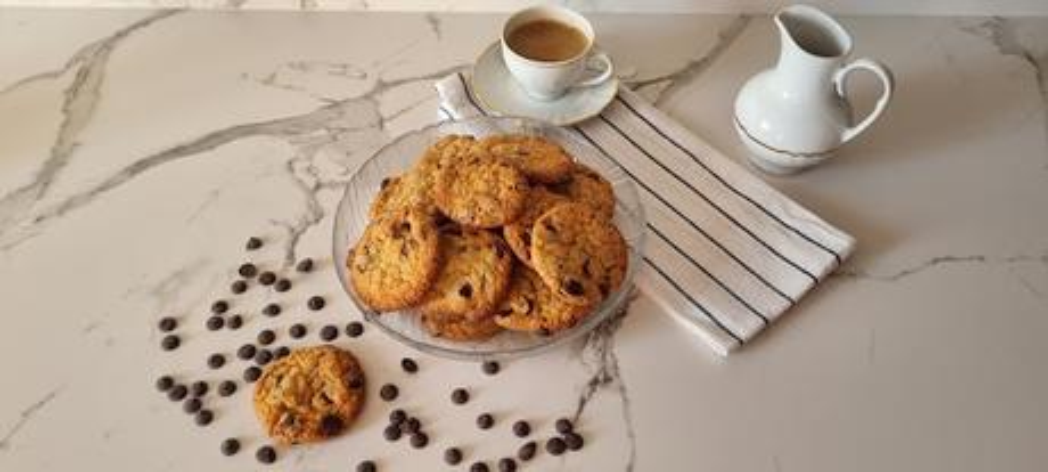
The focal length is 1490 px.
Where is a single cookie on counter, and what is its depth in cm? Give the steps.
Location: (310, 395)
Edges: (258, 418), (361, 370)
Size in pixels = √((361 − 258)² + (418 − 370)²) = 114 px
Physical size ≈ 9.4 cm
Depth = focal length × physical size / size in pixels = 1490 × 9.4 / 114 = 122.9 cm
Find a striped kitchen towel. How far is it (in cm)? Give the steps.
Location: (702, 224)
Edges: (456, 74), (798, 297)
Size in pixels = √((798 − 456)² + (297 − 74)²) = 408 px
Physical size ≈ 36.5 cm
Depth = focal length × physical size / size in pixels = 1490 × 36.5 / 408 = 133.3 cm
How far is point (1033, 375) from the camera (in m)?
1.27
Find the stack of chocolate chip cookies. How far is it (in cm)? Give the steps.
Location: (490, 240)
Edges: (349, 251), (618, 231)
Size in pixels = √((618 − 349)² + (251 − 231)²) = 270 px
Physical size ≈ 22.4 cm
Depth = focal length × physical size / size in pixels = 1490 × 22.4 / 270 = 123.6 cm
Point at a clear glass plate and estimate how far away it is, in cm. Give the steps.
Location: (406, 160)
Edges: (336, 231), (643, 238)
Size in pixels = √((643 − 336)² + (238 − 231)²) = 307 px
Physical size ≈ 27.5 cm
Depth = focal length × physical size / size in pixels = 1490 × 27.5 / 307 = 133.5 cm
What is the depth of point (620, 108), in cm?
142.9
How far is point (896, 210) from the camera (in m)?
1.38
